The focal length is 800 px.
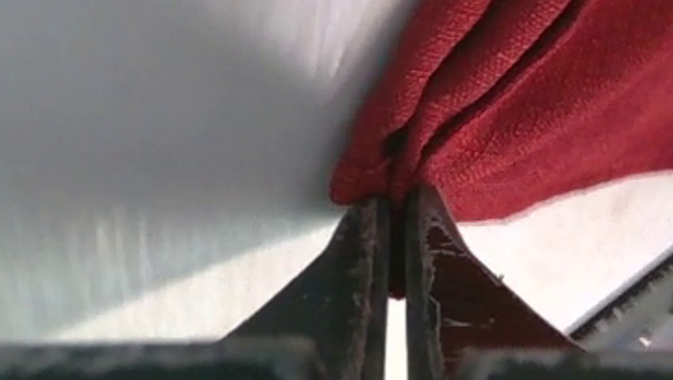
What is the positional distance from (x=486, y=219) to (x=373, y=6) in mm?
94

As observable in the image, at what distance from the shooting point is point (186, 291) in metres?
0.13

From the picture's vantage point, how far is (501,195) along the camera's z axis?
184mm

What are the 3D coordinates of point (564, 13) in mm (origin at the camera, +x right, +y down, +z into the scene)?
(41, -31, 137)

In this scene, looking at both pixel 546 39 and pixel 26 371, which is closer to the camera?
pixel 26 371

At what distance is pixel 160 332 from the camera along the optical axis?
0.14 m

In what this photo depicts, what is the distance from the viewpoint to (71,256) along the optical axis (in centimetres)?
10.8

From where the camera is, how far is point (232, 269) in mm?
136

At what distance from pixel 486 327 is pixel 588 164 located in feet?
0.46

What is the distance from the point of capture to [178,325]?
13.8 centimetres

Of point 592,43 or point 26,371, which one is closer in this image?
point 26,371

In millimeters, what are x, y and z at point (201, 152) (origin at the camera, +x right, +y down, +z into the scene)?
(-18, -5, 110)

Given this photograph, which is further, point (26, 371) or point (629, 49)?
point (629, 49)

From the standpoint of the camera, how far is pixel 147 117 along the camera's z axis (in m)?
0.10

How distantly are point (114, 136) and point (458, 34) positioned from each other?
5.4cm

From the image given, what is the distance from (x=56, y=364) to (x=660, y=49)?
162 mm

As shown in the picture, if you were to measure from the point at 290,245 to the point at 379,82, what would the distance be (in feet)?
0.12

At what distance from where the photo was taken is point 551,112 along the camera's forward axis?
0.16 metres

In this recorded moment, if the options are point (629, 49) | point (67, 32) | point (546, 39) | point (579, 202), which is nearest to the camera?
point (67, 32)

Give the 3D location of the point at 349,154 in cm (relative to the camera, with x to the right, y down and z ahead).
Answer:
(0.2, -0.6, 13.1)

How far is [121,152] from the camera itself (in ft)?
0.33

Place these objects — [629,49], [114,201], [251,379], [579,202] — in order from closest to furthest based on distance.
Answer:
[251,379] < [114,201] < [629,49] < [579,202]

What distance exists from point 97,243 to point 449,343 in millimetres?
54
